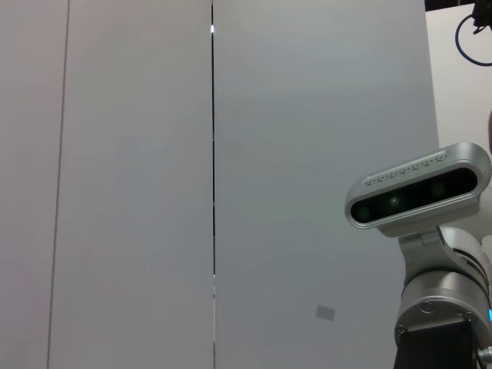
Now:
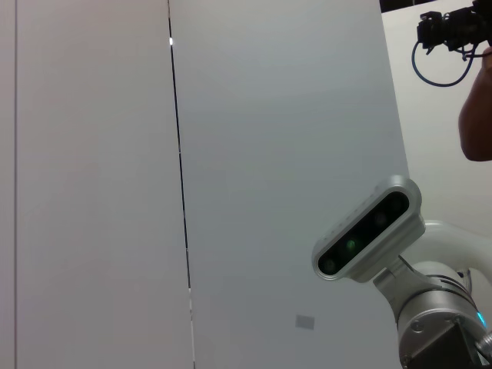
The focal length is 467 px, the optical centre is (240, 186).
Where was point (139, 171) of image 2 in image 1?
[173, 153]
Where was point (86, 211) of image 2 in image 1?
[122, 186]
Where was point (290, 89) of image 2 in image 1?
[326, 82]
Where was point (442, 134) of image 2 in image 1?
[478, 138]
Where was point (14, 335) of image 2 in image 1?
[50, 296]
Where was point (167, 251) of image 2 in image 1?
[195, 233]
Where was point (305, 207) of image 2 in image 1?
[333, 200]
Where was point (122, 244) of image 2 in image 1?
[153, 221]
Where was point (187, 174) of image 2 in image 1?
[219, 159]
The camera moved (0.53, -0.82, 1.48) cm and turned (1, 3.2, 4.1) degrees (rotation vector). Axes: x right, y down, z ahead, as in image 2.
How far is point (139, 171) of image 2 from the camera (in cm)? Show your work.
Match in image 1: (173, 153)
Lens distortion: small
Corrected for the turn = (173, 153) rotated by (-1, -3.2, -4.1) degrees = (144, 167)
Shift in x = 144 − 139 = 5 px, too small to triangulate
Estimated depth ≈ 77.7 cm
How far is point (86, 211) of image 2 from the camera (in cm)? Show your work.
Match in image 1: (122, 186)
Lens distortion: small
Corrected for the turn = (122, 186) rotated by (-1, -3.2, -4.1) degrees = (94, 204)
Shift in x = 94 − 86 = 8 px, too small to triangulate
Estimated depth ≈ 62.2 cm
